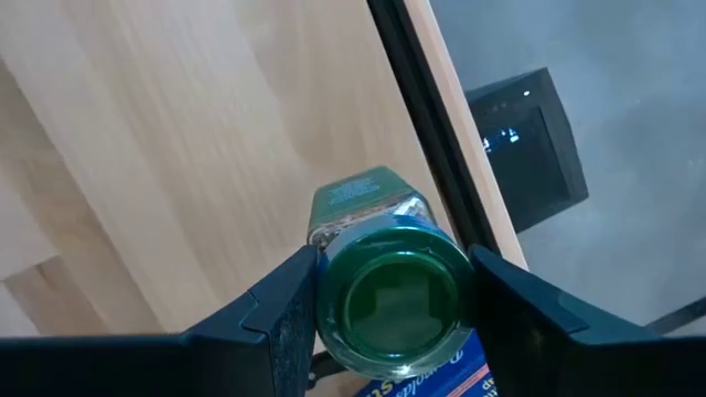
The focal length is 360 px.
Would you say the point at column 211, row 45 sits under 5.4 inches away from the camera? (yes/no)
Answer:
No.
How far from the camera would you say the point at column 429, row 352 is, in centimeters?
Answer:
9.2 centimeters.
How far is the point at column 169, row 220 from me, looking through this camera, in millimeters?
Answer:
213 millimeters.
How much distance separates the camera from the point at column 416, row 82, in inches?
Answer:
9.0 inches.
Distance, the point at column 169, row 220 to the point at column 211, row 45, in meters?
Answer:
0.104 meters.
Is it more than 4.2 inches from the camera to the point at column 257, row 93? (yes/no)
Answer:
Yes.
